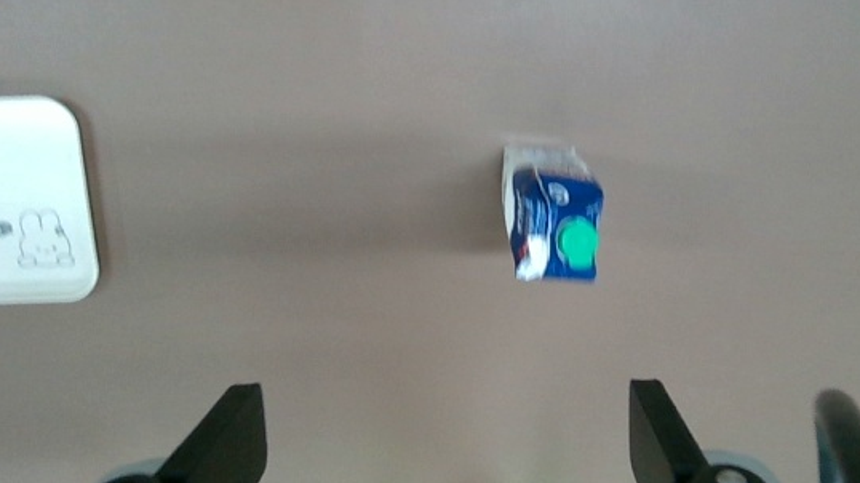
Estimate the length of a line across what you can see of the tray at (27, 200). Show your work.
True span ≈ 22.8 cm
Edges: (36, 96), (36, 303)
Span in the image = 303 - 96 = 207 px
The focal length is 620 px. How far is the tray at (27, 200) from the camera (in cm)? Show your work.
Distance from the camera = focal length · true span / span in the image = 620 · 22.8 / 207 = 68.3 cm
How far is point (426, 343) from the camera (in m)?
0.701
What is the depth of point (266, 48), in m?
0.633
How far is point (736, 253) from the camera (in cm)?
68.9
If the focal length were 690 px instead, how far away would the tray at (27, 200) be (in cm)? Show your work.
Distance from the camera = focal length · true span / span in the image = 690 · 22.8 / 207 = 76.0 cm
